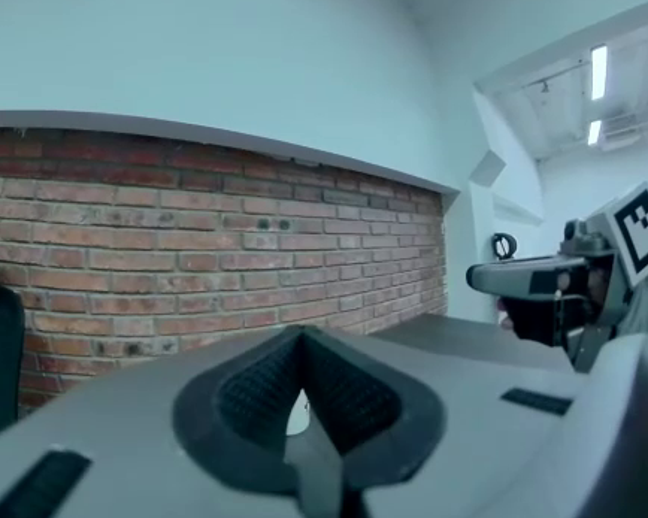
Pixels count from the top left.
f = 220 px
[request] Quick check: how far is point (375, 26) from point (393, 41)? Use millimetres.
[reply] 146 mm.
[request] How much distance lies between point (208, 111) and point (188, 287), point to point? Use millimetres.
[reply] 476 mm.
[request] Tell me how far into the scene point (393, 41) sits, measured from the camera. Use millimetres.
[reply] 927 mm.
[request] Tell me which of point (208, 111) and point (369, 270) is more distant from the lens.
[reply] Point (369, 270).
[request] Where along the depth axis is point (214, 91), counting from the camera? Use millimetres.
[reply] 445 mm.
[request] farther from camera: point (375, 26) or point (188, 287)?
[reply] Point (375, 26).
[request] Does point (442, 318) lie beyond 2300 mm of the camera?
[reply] No.
